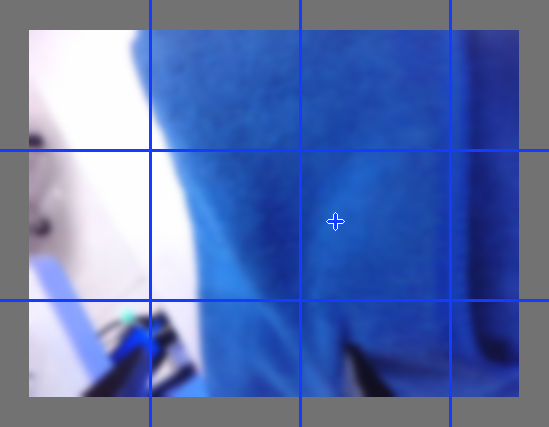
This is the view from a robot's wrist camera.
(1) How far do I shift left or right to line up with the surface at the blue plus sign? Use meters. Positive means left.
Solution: -0.028
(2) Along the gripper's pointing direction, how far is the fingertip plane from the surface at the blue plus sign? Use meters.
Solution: 0.038
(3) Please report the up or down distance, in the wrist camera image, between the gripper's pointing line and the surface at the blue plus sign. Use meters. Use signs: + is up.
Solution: +0.017
